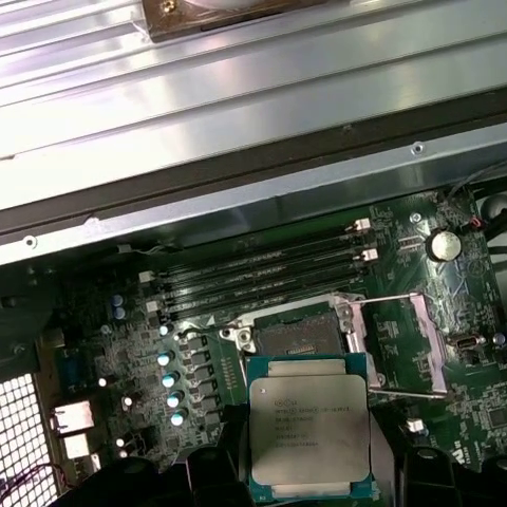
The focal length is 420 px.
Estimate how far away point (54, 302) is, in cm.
24.8
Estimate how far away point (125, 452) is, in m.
0.276
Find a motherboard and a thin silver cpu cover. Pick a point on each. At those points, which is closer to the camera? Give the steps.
Motherboard: pixel (389, 280), depth ≈ 28.9 cm
Thin silver cpu cover: pixel (310, 423), depth ≈ 14.7 cm
Compare the depths: 14.7 < 28.9
Closer to the camera: thin silver cpu cover
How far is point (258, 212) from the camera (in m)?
0.230
